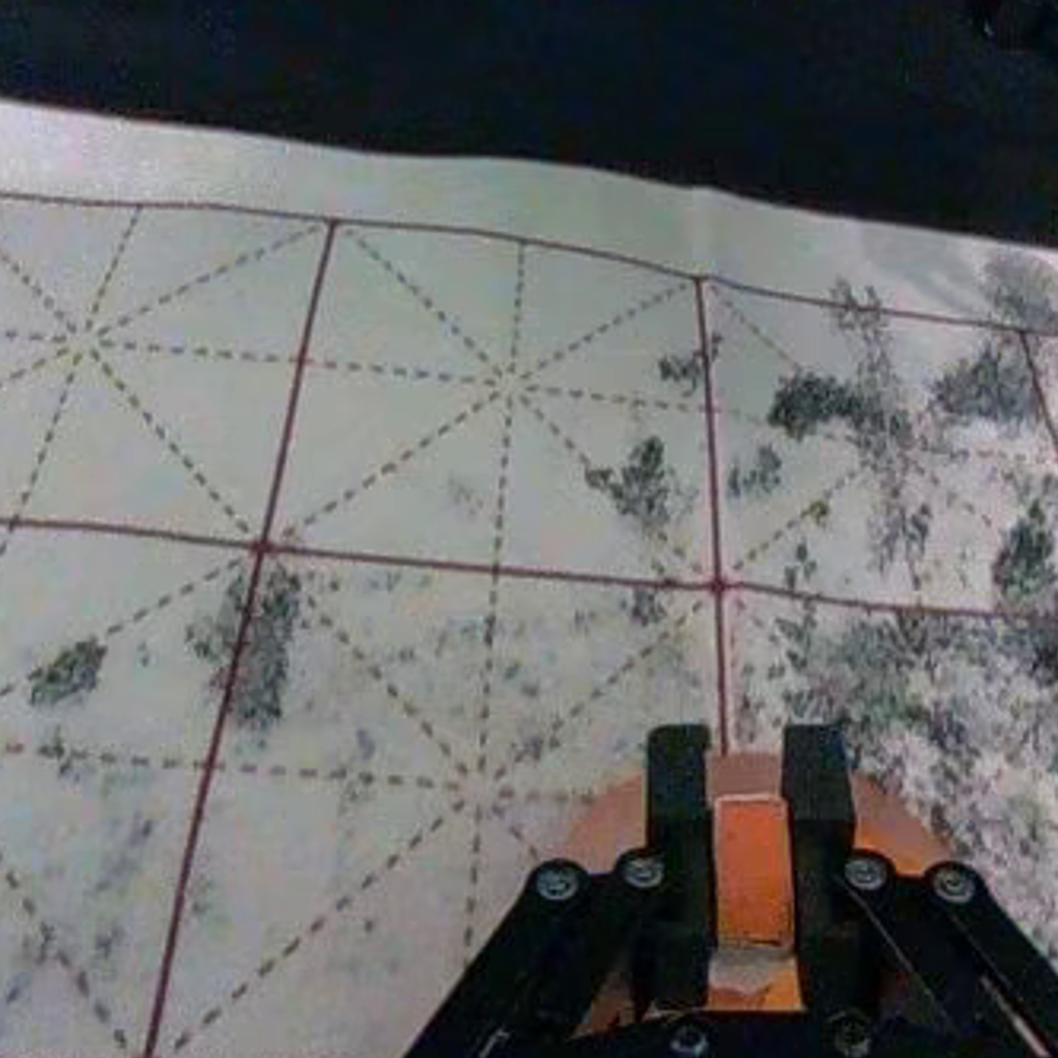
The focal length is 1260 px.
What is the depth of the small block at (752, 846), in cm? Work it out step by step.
Physical span ≈ 1.6 cm
Endpoints: (752, 792), (752, 945)
Span in pixels = 945 - 792 = 153 px
Distance from the camera = focal length × physical span / span in pixels = 1260 × 1.6 / 153 = 13.2 cm
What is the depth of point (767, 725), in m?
0.260
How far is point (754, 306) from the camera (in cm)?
34.6
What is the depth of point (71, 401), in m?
0.278
